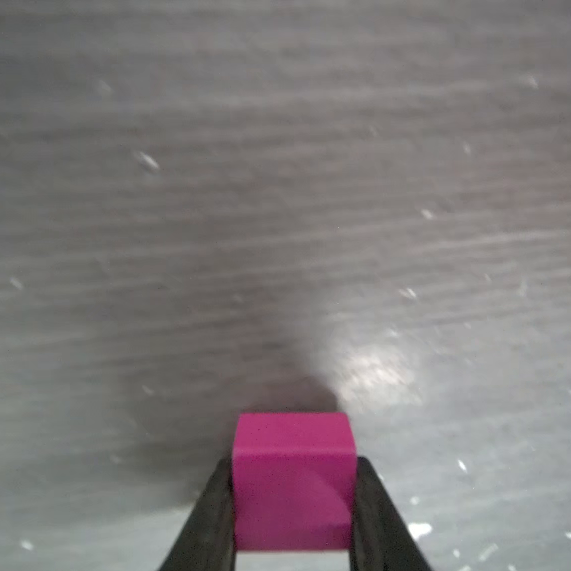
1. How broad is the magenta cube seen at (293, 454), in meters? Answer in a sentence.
In reality, the magenta cube seen at (293, 454) is 0.029 meters wide.
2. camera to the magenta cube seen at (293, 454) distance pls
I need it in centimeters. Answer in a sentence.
In camera coordinates, the magenta cube seen at (293, 454) has a depth of 7.9 centimeters.
